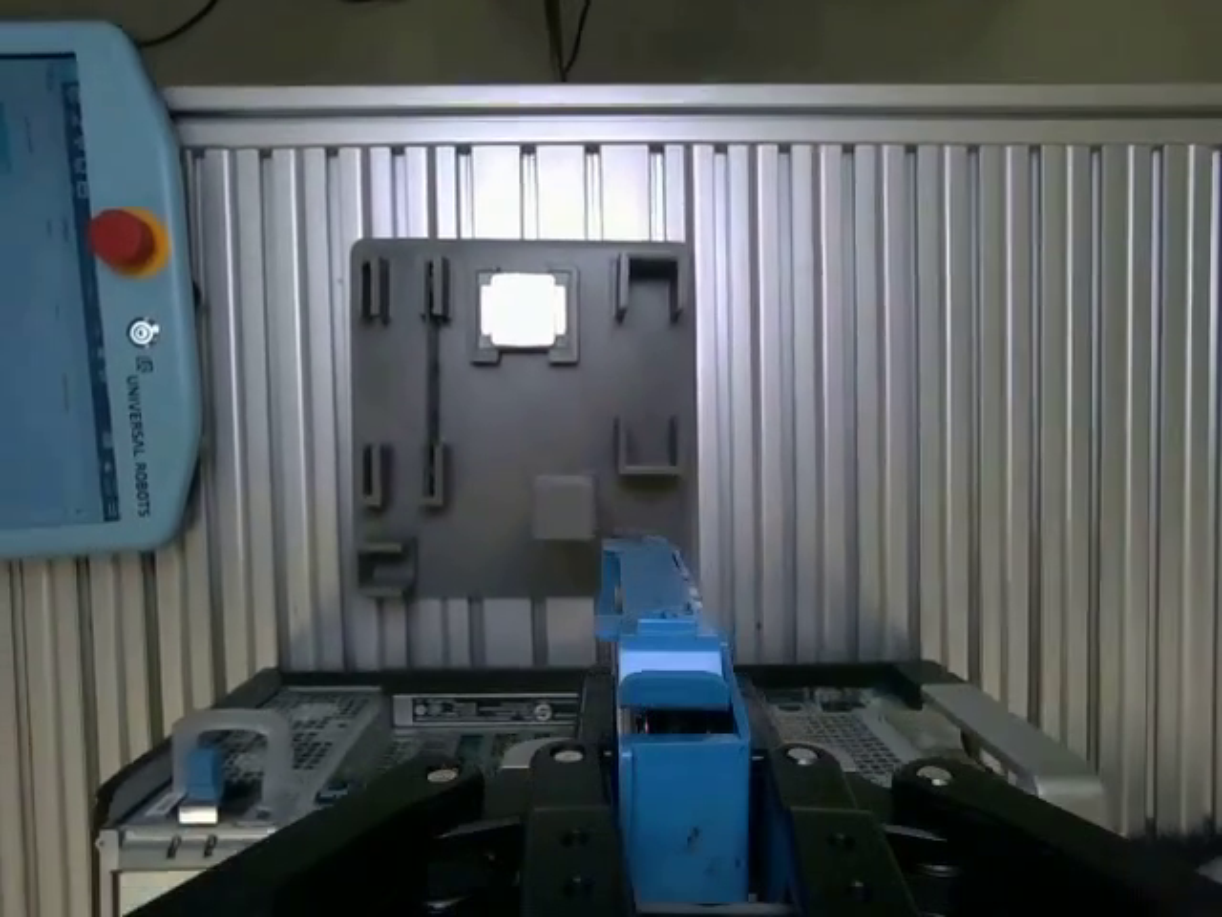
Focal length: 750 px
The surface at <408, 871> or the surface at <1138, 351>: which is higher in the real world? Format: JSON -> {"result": "surface at <408, 871>"}
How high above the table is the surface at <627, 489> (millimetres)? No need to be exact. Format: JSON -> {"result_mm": 0}
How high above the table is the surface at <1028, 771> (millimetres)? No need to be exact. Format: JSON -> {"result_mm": 158}
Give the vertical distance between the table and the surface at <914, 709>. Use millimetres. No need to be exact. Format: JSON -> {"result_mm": 54}
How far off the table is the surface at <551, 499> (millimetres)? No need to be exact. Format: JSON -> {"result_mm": 137}
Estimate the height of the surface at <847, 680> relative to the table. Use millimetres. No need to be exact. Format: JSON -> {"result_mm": 20}
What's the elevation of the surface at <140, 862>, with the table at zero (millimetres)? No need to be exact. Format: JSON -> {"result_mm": 164}
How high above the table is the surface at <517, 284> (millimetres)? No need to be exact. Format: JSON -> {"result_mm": 18}
